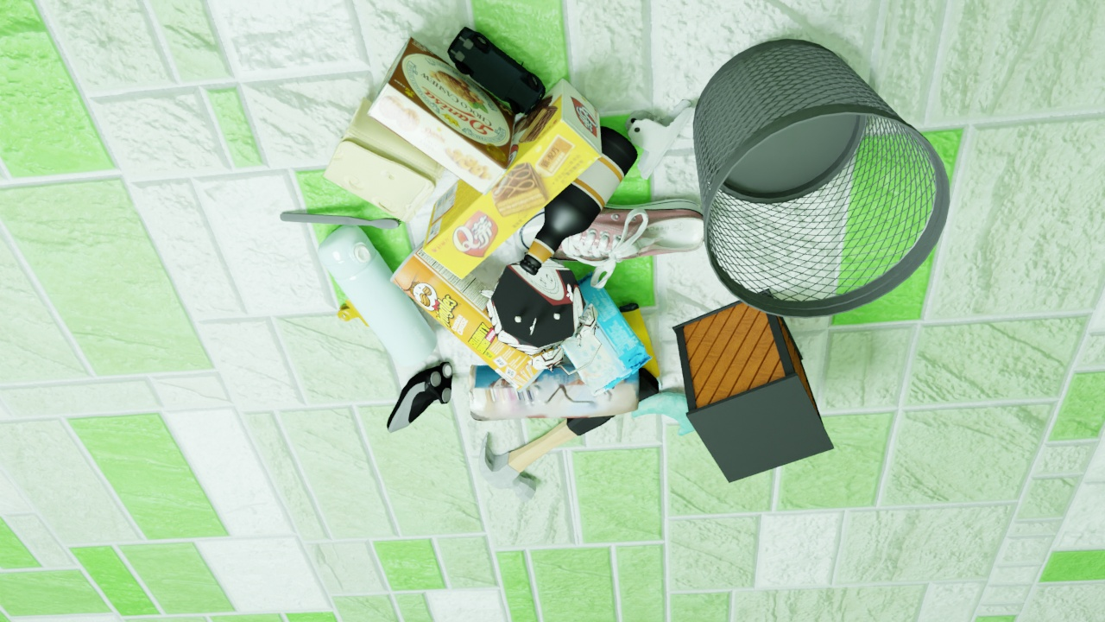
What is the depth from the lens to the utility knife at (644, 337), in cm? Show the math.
Opposite edges: (628, 303), (656, 378)
Physical size across the line of sight ≈ 11.1 cm
Size in pixels = √((656 - 628)² + (378 - 303)²) = 80 px
Focal length ≈ 790 px
Depth = focal length × physical size / size in pixels = 790 × 11.1 / 80 = 109.6 cm
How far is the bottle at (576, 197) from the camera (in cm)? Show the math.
Opposite edges: (625, 136), (528, 272)
Physical size across the line of sight ≈ 18.8 cm
Size in pixels = √((625 - 528)² + (272 - 136)²) = 167 px
Depth = focal length × physical size / size in pixels = 790 × 18.8 / 167 = 88.9 cm
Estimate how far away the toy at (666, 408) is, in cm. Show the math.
Opposite edges: (637, 406), (694, 429)
Physical size across the line of sight ≈ 9.1 cm
Size in pixels = √((694 - 637)² + (429 - 406)²) = 61 px
Depth = focal length × physical size / size in pixels = 790 × 9.1 / 61 = 117.9 cm
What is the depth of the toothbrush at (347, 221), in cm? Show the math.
Opposite edges: (280, 215), (400, 224)
Physical size across the line of sight ≈ 14.8 cm
Size in pixels = √((400 - 280)² + (224 - 215)²) = 120 px
Depth = focal length × physical size / size in pixels = 790 × 14.8 / 120 = 97.4 cm
